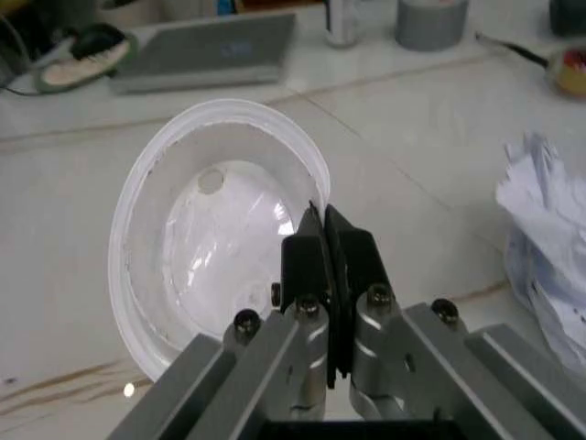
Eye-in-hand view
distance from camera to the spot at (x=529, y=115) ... 0.319 m
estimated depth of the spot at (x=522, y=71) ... 0.365 m
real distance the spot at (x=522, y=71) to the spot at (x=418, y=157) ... 0.188 m
